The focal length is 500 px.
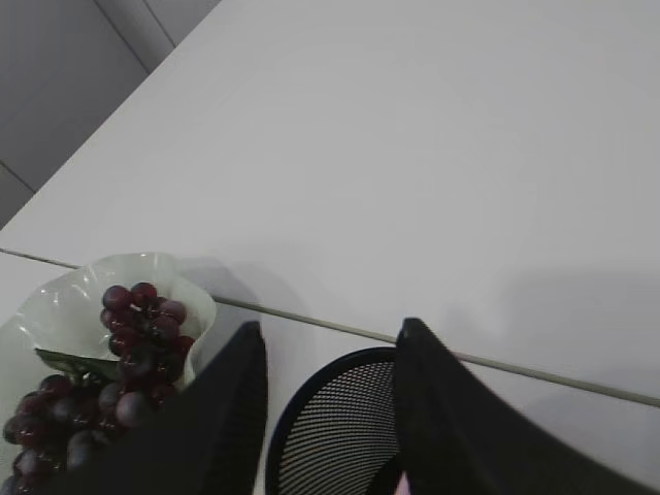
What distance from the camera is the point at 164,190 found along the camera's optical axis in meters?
0.567

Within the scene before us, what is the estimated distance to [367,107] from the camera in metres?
0.515

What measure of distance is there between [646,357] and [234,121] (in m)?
0.487

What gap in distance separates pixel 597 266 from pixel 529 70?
22.2 cm

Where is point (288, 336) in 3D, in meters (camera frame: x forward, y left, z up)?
(0.359, 0.031, -0.077)

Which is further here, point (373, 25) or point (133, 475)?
point (373, 25)

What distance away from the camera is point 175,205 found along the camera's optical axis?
1.760 ft

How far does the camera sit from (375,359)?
0.202 metres

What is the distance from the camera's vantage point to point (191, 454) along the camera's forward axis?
0.068 meters

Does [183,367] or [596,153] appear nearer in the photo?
[183,367]

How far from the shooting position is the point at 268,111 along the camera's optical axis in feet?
1.938

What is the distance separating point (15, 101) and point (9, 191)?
185 mm

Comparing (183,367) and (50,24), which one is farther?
(50,24)

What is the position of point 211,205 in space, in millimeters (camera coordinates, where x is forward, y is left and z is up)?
(510, 121, 23)

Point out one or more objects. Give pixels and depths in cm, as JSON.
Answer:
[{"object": "pen holder", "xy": [345, 434], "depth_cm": 22.3}]

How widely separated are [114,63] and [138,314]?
1.069 metres

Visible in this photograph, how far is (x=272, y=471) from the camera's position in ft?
0.615

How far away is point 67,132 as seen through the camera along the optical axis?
1.147 metres
